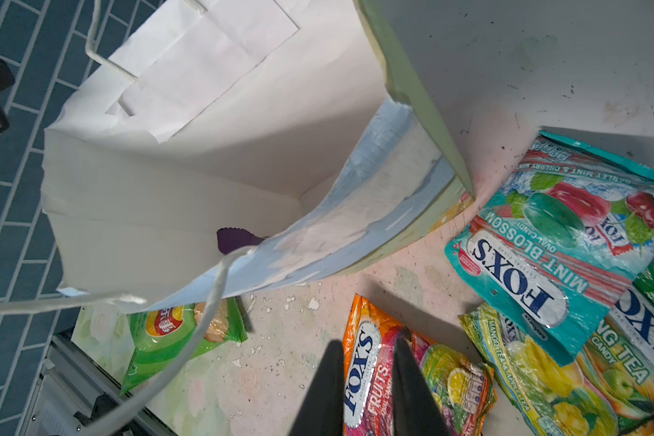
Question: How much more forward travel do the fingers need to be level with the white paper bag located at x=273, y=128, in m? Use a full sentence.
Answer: Along the gripper's pointing direction, the white paper bag located at x=273, y=128 lies ahead of the fingertips by 0.198 m.

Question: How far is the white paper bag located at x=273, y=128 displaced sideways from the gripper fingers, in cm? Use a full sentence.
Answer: The lateral move that lines the hand up with the white paper bag located at x=273, y=128 is 7.7 cm left.

